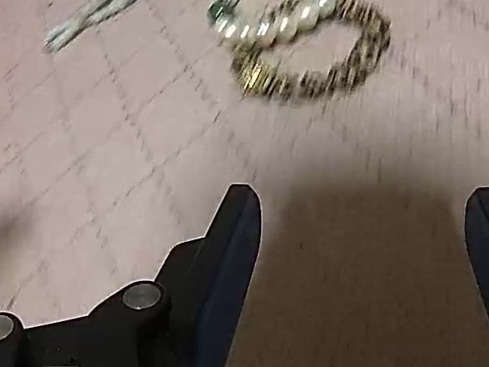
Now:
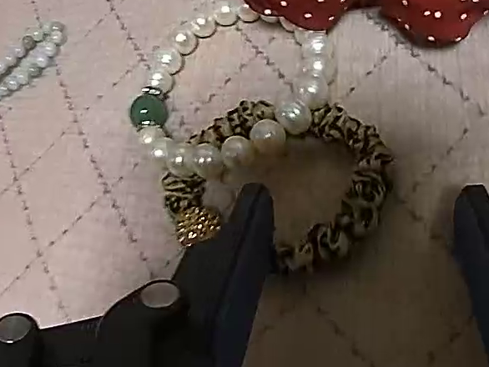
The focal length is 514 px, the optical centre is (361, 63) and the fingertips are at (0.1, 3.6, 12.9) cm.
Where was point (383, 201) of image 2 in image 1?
[381, 51]
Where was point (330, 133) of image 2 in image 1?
[348, 13]
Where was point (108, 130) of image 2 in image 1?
[189, 30]
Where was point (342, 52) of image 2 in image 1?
out of view
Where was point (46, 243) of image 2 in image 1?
[135, 109]
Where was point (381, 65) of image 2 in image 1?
out of view
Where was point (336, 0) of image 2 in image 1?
out of view
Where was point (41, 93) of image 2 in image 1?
[135, 13]
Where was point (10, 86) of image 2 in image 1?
[109, 11]
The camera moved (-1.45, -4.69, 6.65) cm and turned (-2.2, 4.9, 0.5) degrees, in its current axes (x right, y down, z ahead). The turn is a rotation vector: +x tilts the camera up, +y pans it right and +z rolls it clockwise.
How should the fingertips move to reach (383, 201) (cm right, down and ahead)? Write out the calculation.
Same point in image 1: (381, 51)
Lens distortion: small
Corrected for the turn = (381, 51) rotated by (2.2, -4.9, -0.5) degrees = (337, 31)
Shift in y = 31 − 201 = -170 px
Pixels from centre = 31 − 63 = -32 px
Depth = (focal length × move down − pixels from centre × move ahead) ÷ shift = (514 × (-4.69) − (-32) × 6.65) ÷ (-170) = (-2410.66 − (-212.8)) ÷ (-170) = -2197.86 ÷ (-170) = 12.9 cm
Right of the camera = (x − centre x) × depth ÷ focal length = (383 − 361) × 12.9 ÷ 514 = 0.6 cm
Down from the camera = (y − centre y) × depth ÷ focal length = (201 − 63) × 12.9 ÷ 514 = 3.5 cm
From the fingertips = (right, down, depth) − fingertips = (0.6, 3.5, 12.9) − (0.1, 3.6, 12.9) = (0.5, -0.1, 0.0) cm
Between the fingers? yes
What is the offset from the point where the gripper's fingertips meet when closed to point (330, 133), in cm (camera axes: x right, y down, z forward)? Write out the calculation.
Same point in image 1: (348, 13)
Lens distortion: small
Corrected for the turn = (348, 13) rotated by (2.2, -4.9, -0.5) degrees = (303, -7)
Shift in y = -7 − 133 = -140 px
Pixels from centre = -7 − 63 = -70 px
Depth = (focal length × move down − pixels from centre × move ahead) ÷ shift = (514 × (-4.69) − (-70) × 6.65) ÷ (-140) = (-2410.66 − (-465.5)) ÷ (-140) = -1945.16 ÷ (-140) = 13.9 cm
Right of the camera = (x − centre x) × depth ÷ focal length = (330 − 361) × 13.9 ÷ 514 = -0.8 cm
Down from the camera = (y − centre y) × depth ÷ focal length = (133 − 63) × 13.9 ÷ 514 = 1.9 cm
From the fingertips = (right, down, depth) − fingertips = (-0.8, 1.9, 13.9) − (0.1, 3.6, 12.9) = (-0.9, -1.7, 1.0) cm
Between the fingers? maybe
